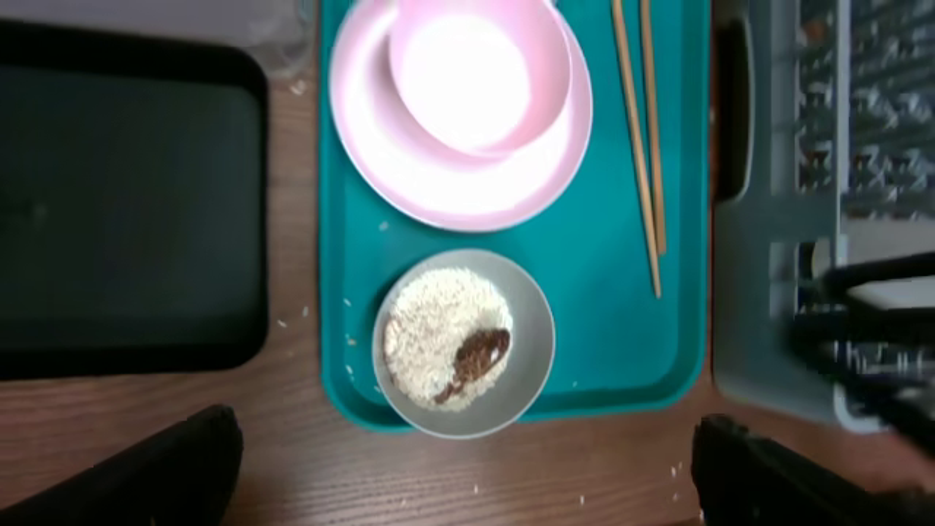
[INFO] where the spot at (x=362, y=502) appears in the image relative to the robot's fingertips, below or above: Below.
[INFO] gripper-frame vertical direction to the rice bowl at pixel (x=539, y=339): Down.
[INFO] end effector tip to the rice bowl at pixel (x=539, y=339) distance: 240 millimeters.
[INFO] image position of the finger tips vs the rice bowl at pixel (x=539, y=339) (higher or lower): Lower.
